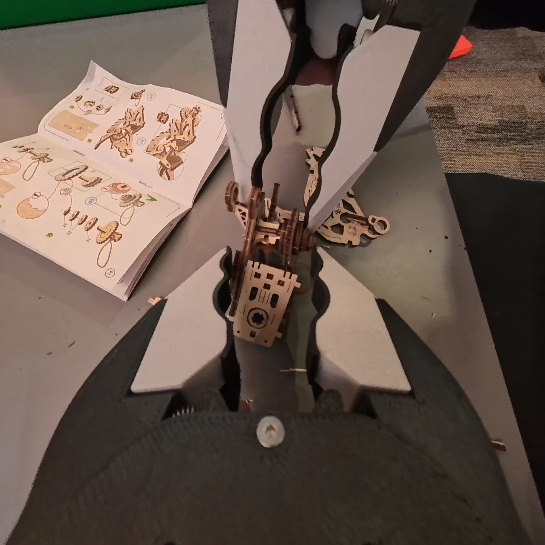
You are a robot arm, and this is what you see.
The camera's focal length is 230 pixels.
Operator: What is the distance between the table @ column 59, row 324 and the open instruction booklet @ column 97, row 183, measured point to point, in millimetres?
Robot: About 110 mm
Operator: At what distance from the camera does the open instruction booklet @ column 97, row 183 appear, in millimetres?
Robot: About 182 mm
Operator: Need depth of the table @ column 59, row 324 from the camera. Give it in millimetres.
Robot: About 162 mm
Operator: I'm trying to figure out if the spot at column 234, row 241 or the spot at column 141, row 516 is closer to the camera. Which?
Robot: The spot at column 141, row 516
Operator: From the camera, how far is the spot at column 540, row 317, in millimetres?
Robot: About 166 mm
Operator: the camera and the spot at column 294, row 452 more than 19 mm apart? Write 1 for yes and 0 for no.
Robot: 1
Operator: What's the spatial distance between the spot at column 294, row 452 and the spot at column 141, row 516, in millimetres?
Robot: About 28 mm
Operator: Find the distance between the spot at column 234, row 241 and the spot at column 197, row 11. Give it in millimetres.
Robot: About 283 mm
